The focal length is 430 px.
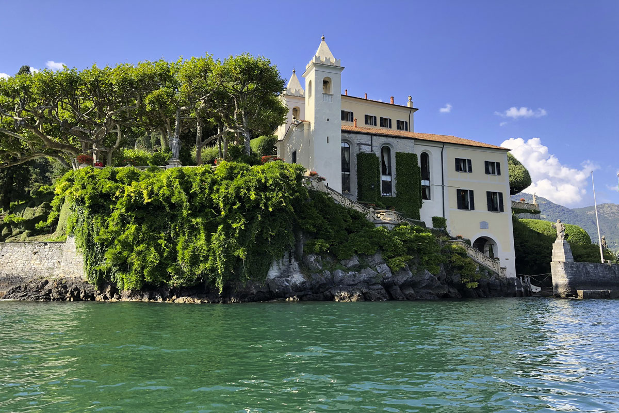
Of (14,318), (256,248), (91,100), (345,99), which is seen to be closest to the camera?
(14,318)

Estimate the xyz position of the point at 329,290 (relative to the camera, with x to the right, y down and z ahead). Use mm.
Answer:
(1207, 5093, 25938)

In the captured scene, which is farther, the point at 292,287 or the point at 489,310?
the point at 292,287

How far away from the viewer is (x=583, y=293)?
3186 cm

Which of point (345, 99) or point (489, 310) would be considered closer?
point (489, 310)

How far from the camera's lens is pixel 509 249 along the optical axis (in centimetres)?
4038

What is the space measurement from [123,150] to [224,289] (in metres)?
23.4

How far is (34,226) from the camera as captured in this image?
30.3 metres

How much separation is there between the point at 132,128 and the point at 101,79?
921 centimetres

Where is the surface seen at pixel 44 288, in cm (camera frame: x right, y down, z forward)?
(-1570, 484, 2530)

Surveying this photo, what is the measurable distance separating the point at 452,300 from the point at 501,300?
345 centimetres

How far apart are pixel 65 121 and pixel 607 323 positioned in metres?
36.0

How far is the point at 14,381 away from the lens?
26.7 ft

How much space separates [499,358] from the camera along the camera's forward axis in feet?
34.2

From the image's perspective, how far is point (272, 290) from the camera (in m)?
25.4

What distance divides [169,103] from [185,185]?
1181 cm

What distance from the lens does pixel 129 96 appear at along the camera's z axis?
32.6 meters

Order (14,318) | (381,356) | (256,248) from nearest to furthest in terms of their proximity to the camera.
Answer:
(381,356)
(14,318)
(256,248)

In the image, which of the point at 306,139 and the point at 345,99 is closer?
the point at 306,139

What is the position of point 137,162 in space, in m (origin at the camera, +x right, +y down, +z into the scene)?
(-13.35, -3.43, 33.22)

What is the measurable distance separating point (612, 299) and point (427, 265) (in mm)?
14705

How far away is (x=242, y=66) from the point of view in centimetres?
3177

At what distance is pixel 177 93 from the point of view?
3541 centimetres
